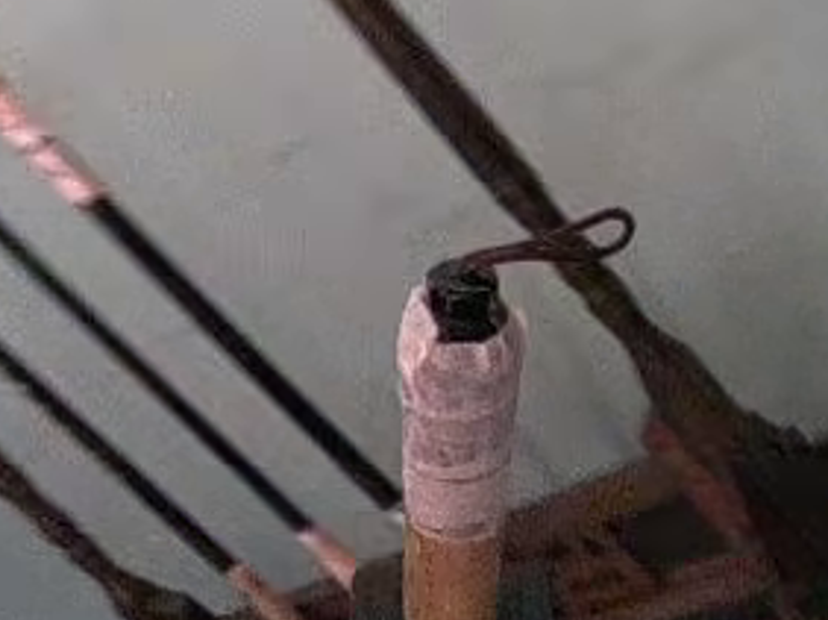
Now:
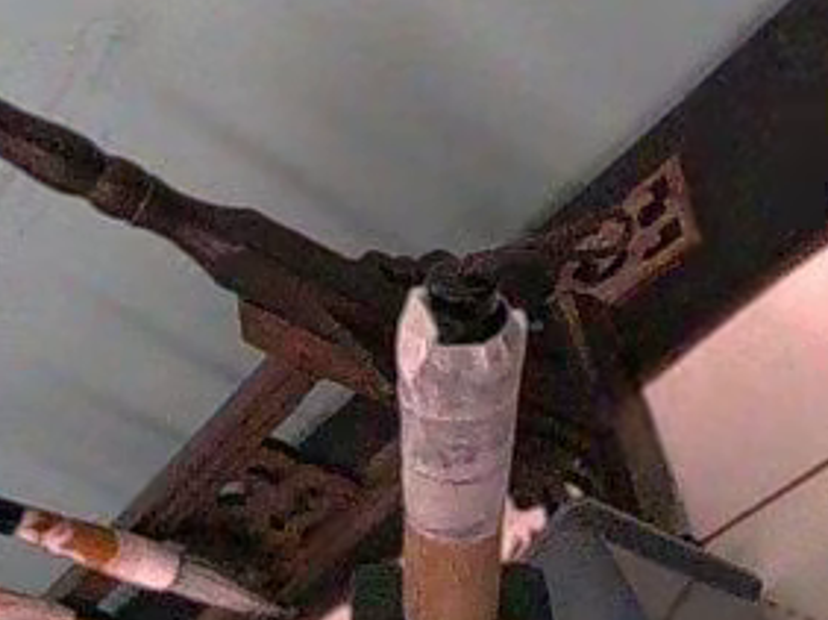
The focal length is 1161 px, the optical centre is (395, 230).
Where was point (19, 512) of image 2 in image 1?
[403, 498]
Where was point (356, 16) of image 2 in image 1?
[782, 212]
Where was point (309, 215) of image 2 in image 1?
hidden
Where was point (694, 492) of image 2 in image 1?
out of view
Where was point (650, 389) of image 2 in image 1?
out of view
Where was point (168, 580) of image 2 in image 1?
hidden
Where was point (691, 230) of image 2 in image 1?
out of view
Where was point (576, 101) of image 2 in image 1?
out of view
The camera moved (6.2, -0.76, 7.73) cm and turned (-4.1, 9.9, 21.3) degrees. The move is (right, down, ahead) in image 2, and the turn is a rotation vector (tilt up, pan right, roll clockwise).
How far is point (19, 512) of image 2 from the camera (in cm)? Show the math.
Same point in image 1: (403, 498)
Lens distortion: small
Corrected for the turn = (403, 498) rotated by (4.1, -9.9, -21.3) degrees = (288, 431)
Parallax in x = 288 - 19 = 269 px
Pixels from centre = 288 - 395 = -107 px
Depth = (focal length · move right - pixels from centre · move ahead) / parallax = (1161 · 6.2 - (-107) · 7.73) / 269 = (7198.2 - (-827.11)) / 269 = 8025.31 / 269 = 29.8 cm
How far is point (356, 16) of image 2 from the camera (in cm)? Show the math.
Same point in image 1: (782, 212)
Lens distortion: small
Corrected for the turn = (782, 212) rotated by (4.1, -9.9, -21.3) degrees = (529, 34)
Parallax in x = 529 - 356 = 173 px
Pixels from centre = 529 - 395 = 134 px
Depth = (focal length · move right - pixels from centre · move ahead) / parallax = (1161 · 6.2 - 134 · 7.73) / 173 = (7198.2 - 1035.82) / 173 = 6162.38 / 173 = 35.6 cm
